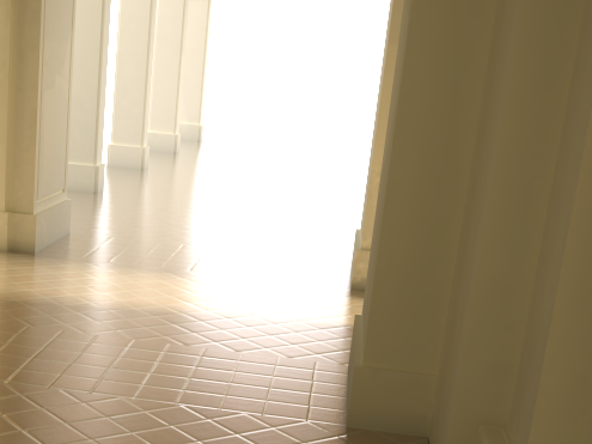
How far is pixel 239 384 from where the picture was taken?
756 cm

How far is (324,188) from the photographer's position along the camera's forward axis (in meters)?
20.3

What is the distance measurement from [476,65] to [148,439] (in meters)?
2.98

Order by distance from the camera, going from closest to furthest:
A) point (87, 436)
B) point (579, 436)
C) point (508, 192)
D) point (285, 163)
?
1. point (579, 436)
2. point (508, 192)
3. point (87, 436)
4. point (285, 163)

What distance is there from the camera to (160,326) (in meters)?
8.97

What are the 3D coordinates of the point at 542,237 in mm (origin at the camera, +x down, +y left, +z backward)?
(96, -1272, -5674)

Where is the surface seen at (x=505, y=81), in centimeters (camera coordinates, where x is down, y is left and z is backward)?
(-70, -106, -567)

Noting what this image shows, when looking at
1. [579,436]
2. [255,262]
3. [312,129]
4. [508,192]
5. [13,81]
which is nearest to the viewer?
[579,436]

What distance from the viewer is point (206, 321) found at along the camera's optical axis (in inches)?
366

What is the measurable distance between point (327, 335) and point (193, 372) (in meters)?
1.85

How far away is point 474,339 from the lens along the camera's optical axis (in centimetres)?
581

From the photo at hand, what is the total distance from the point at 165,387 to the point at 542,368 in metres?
3.11

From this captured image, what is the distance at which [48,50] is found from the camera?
11.6 metres

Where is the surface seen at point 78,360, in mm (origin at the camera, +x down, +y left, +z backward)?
(1030, 1628, -7697)

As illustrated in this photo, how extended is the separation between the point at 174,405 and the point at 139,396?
0.27 metres

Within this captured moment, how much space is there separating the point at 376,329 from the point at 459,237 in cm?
78

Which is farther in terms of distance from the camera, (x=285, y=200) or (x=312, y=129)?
(x=312, y=129)

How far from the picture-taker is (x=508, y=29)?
5.83m

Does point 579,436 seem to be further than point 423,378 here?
No

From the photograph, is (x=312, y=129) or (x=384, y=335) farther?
(x=312, y=129)

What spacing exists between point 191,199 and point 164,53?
7826mm

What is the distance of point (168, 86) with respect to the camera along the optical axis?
24.1 meters

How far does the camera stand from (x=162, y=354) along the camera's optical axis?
319 inches
